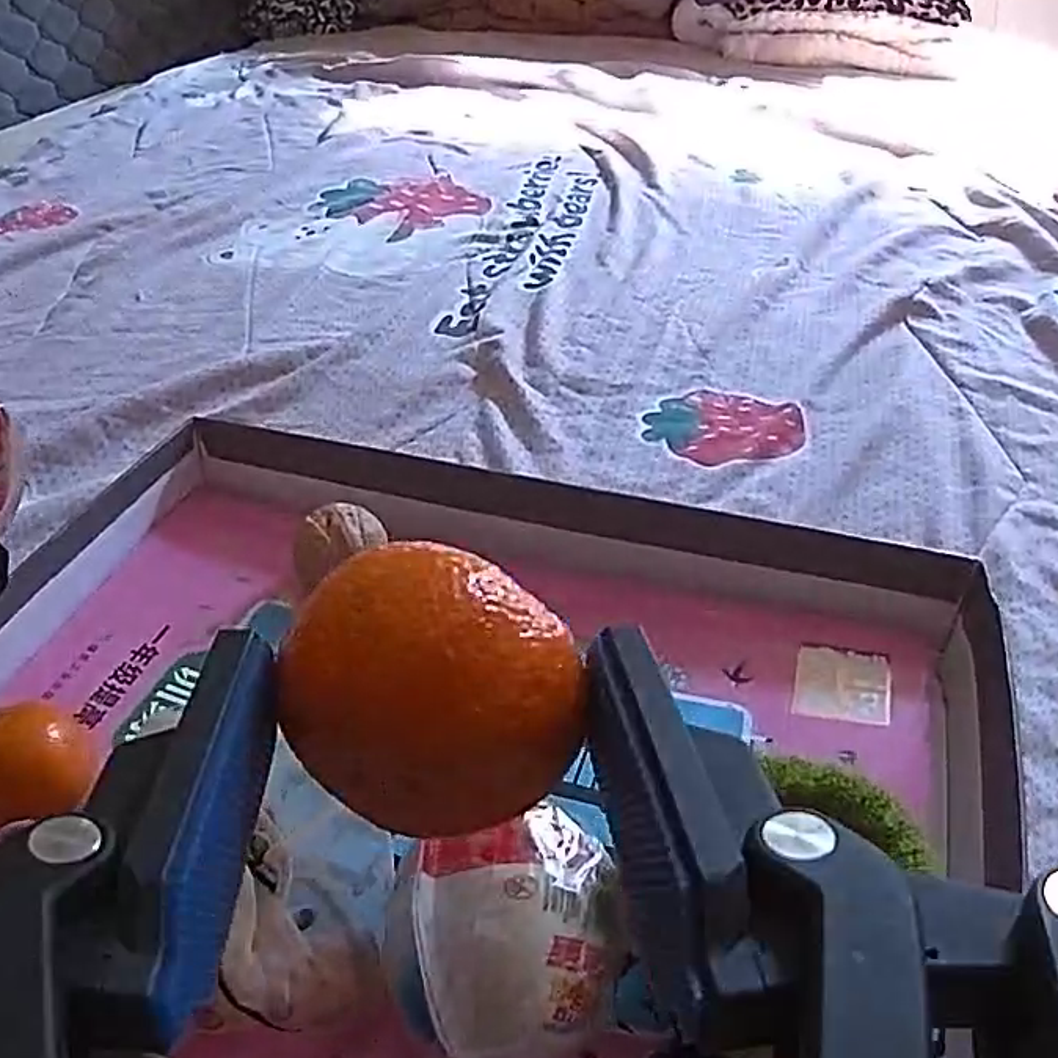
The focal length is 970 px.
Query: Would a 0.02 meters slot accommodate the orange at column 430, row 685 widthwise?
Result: no
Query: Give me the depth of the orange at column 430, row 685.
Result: about 0.105 meters
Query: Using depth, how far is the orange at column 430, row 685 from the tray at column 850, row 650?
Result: about 0.236 meters
